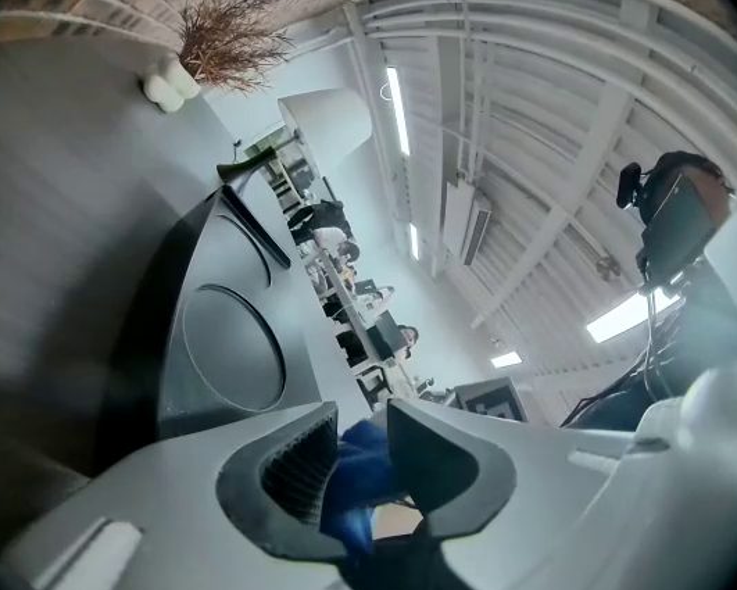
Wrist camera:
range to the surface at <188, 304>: 9 cm.
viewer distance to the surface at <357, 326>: 155 cm.
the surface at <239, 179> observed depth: 41 cm.
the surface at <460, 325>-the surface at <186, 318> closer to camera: The surface at <186, 318>.
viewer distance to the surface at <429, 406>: 10 cm.
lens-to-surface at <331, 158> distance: 43 cm.
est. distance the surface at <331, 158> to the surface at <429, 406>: 52 cm.
